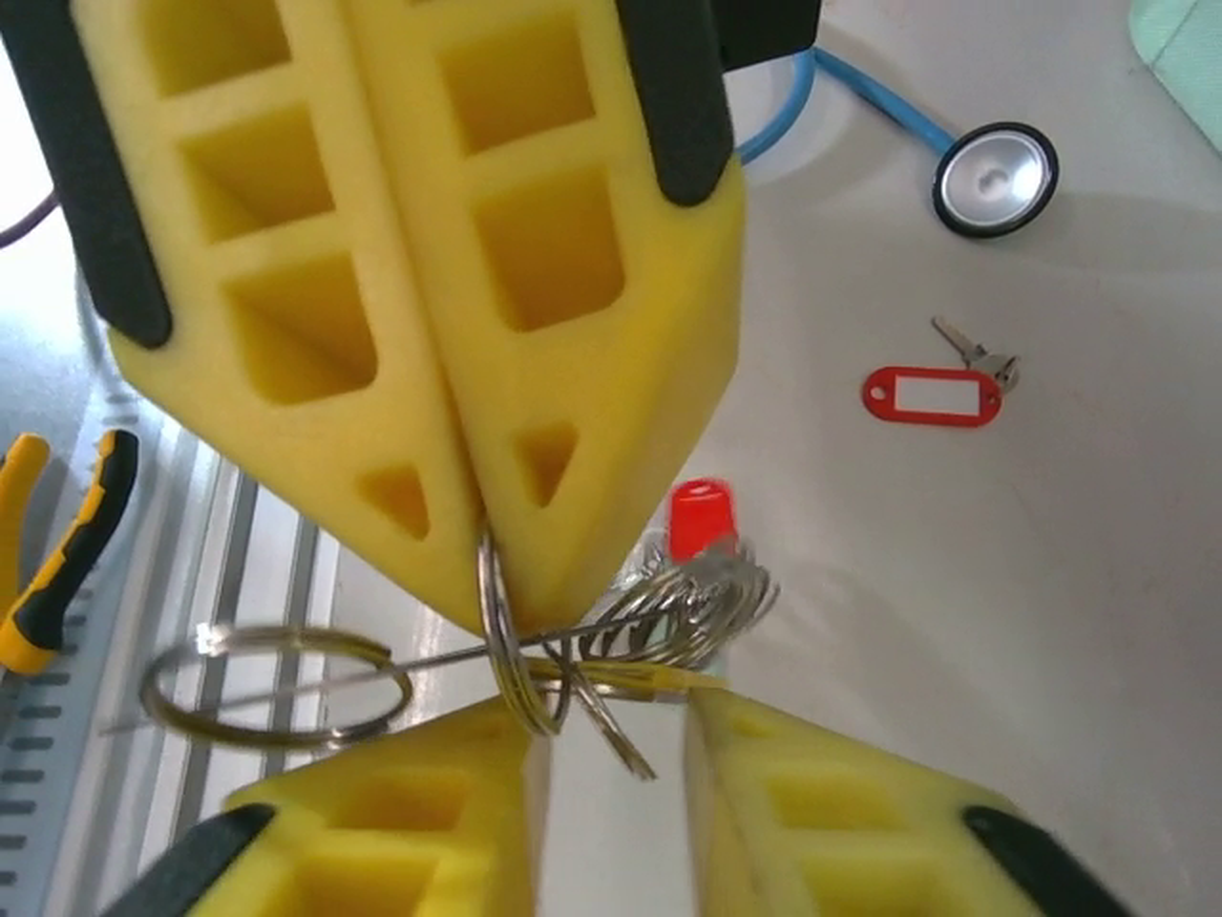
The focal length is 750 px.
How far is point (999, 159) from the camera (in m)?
0.299
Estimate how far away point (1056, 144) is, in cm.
32.2
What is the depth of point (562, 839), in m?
0.240
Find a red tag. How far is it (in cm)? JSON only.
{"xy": [701, 516], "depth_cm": 25.2}
